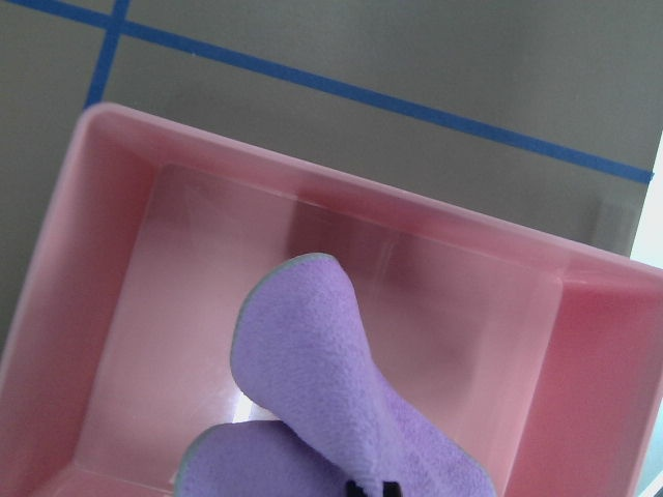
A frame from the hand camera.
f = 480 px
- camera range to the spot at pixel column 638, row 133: 0.370m.
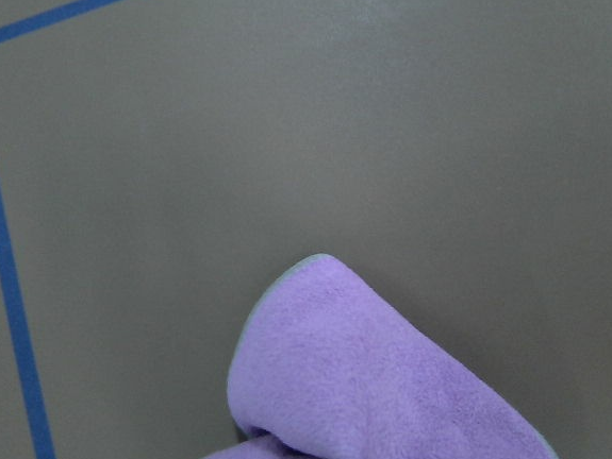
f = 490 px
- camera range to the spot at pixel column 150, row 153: 0.268m.
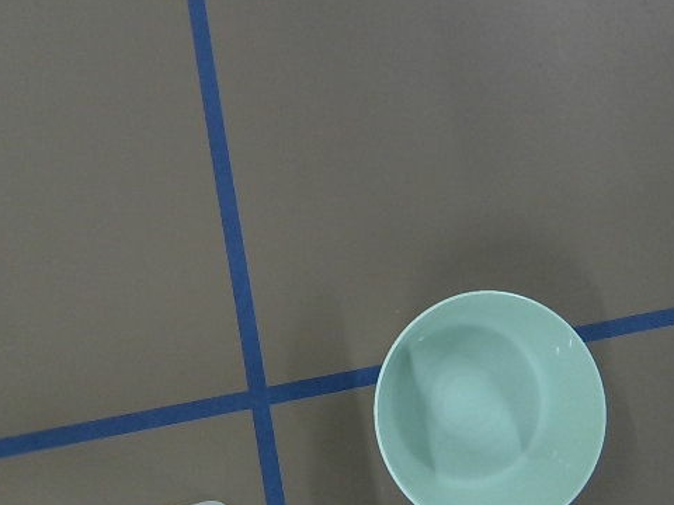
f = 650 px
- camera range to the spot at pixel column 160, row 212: 0.368m.
